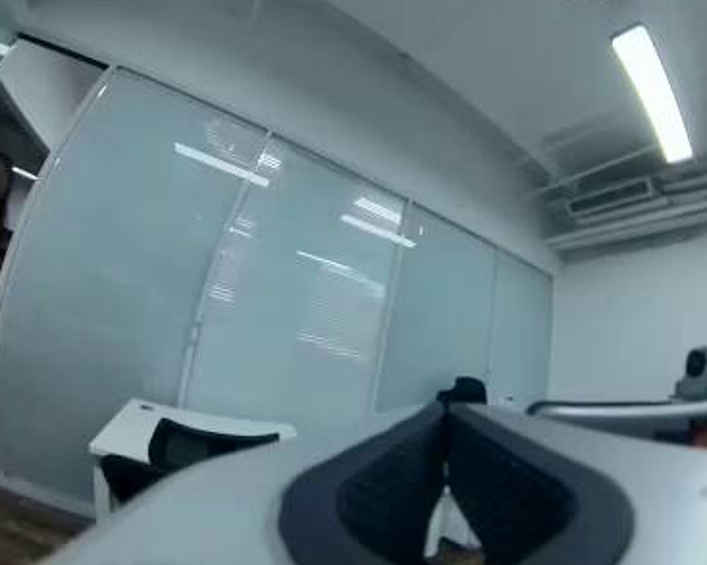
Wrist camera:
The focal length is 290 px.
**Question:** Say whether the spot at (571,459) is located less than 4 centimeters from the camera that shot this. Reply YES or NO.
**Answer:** NO.

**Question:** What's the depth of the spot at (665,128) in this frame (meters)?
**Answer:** 1.098 meters.

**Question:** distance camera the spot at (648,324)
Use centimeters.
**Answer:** 209.8 centimeters.

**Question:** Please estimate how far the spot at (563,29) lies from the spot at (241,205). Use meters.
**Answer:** 2.668 meters.

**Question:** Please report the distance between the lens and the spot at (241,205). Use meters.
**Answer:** 1.881 meters.

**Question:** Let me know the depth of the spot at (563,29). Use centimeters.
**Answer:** 133.3 centimeters.

